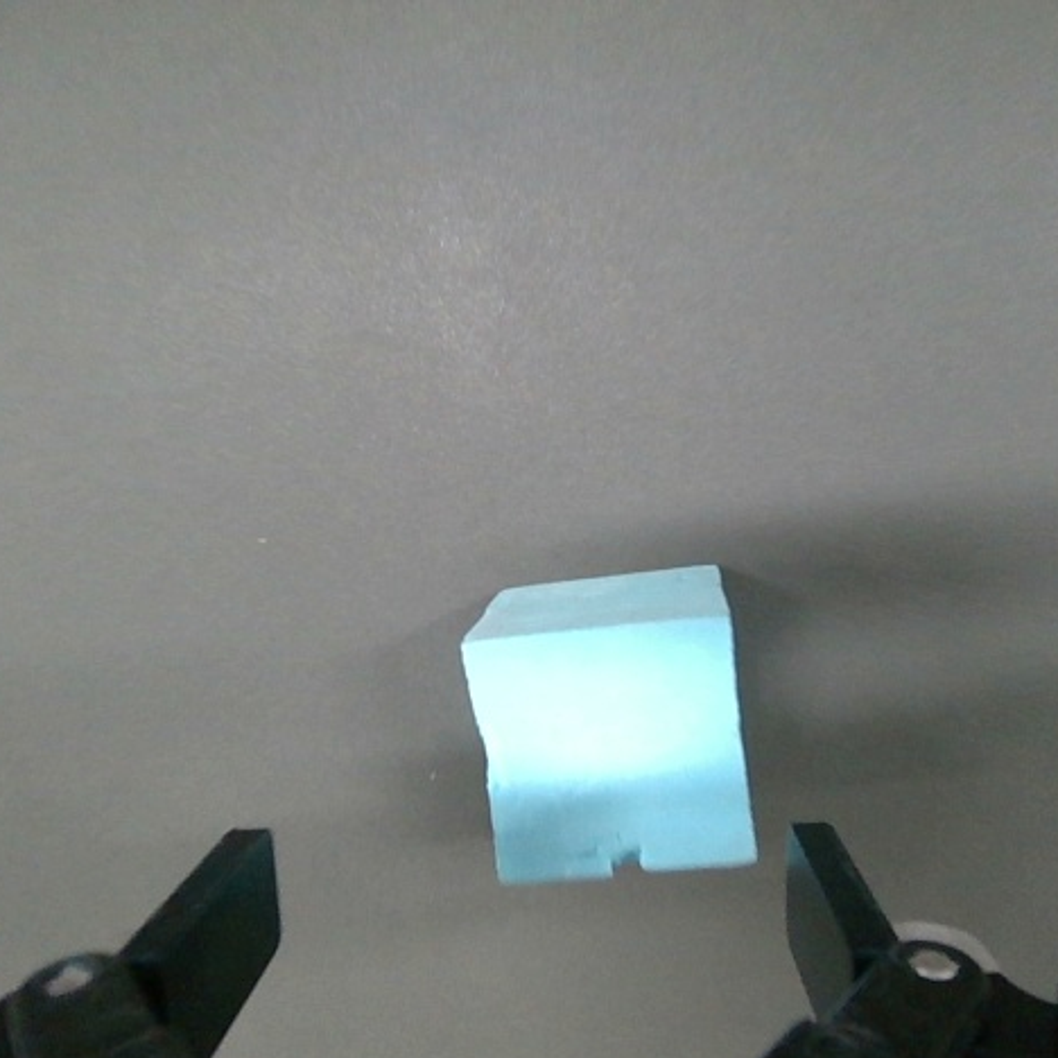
the blue block real width	5.8 centimetres
the blue block camera range	19.5 centimetres
